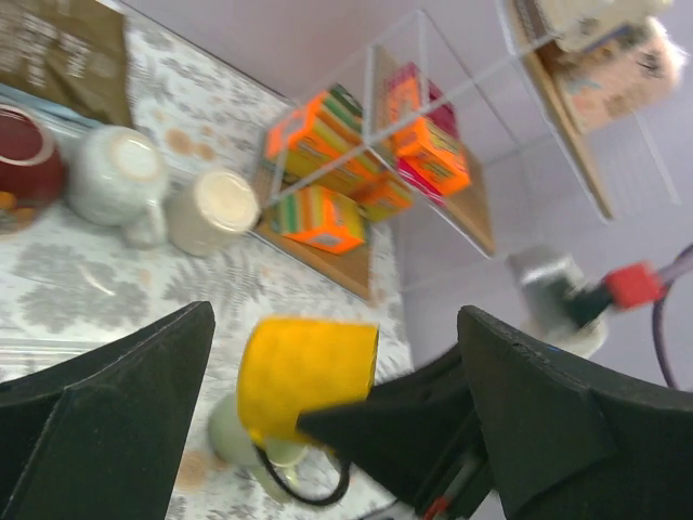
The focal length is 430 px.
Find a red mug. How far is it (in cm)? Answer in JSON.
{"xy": [33, 168], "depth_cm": 35.2}
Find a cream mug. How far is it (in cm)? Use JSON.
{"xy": [230, 439], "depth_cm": 45.8}
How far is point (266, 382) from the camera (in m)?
0.261
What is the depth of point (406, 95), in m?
0.490
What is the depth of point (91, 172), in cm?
39.4
